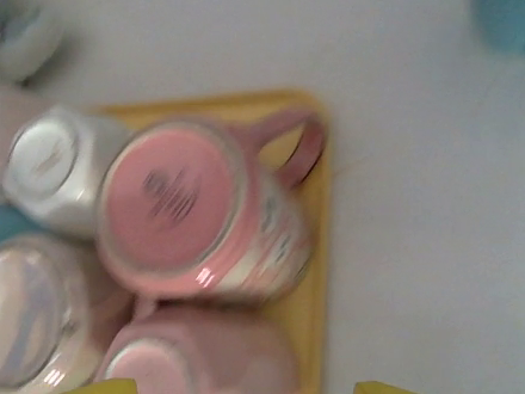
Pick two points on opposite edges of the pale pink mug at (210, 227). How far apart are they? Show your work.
Physical span ≈ 8.0 cm
Opposite edges: (209, 296), (212, 119)
Span in pixels = √((212 − 209)² + (296 − 119)²) = 177 px
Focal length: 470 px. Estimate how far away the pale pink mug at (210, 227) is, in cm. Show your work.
Depth = focal length × physical span / span in pixels = 470 × 8.0 / 177 = 21.2 cm
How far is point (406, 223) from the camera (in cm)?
28.8
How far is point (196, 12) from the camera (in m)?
0.375
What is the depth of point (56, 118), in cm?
25.4
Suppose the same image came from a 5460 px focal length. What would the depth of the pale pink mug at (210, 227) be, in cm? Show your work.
Depth = focal length × physical span / span in pixels = 5460 × 8.0 / 177 = 246.8 cm
